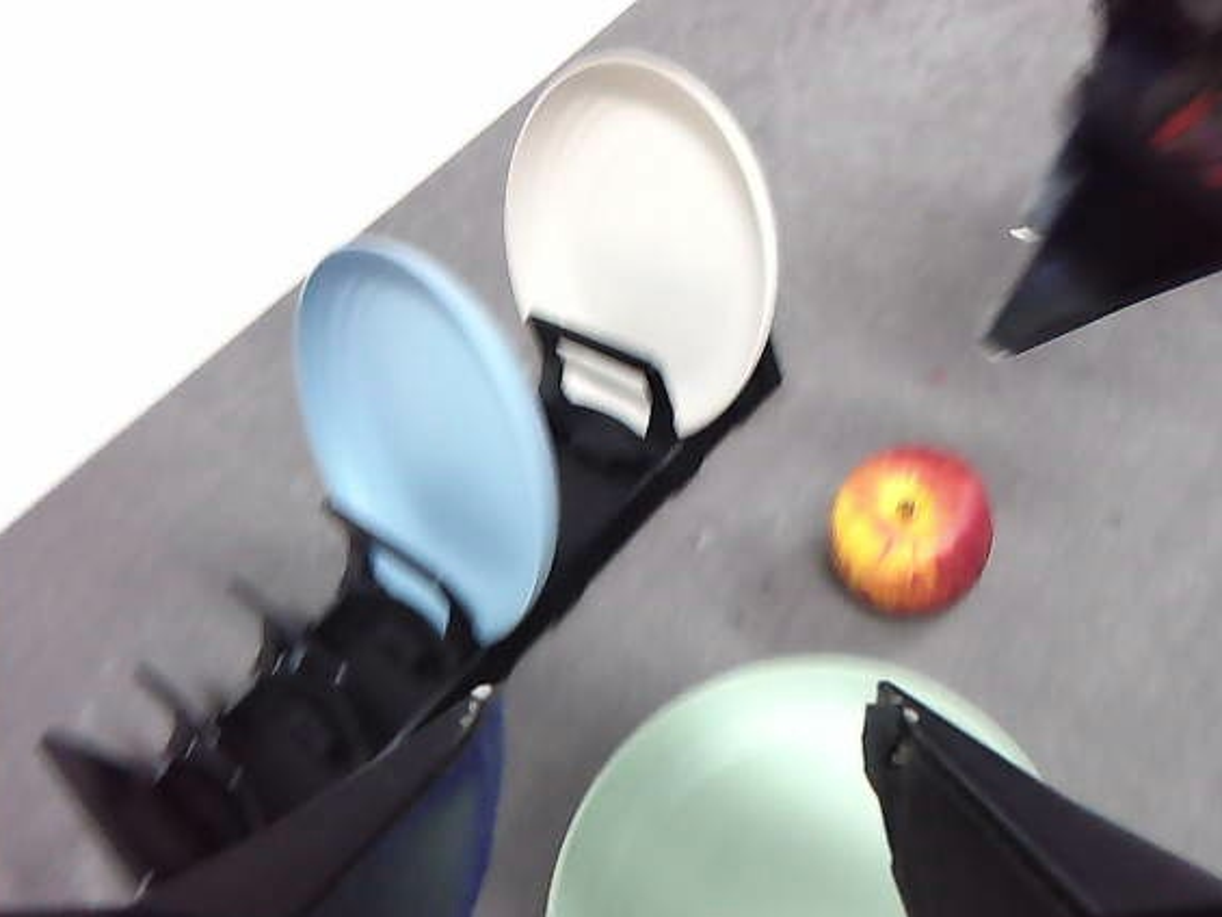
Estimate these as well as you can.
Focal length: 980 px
The estimated distance from the apple @ (909, 530) to the green plate @ (736, 868) is 16.0 cm.
The apple @ (909, 530) has a width of 7.0 cm.
Along the camera's viewing axis, the apple @ (909, 530) is 42.1 cm out.
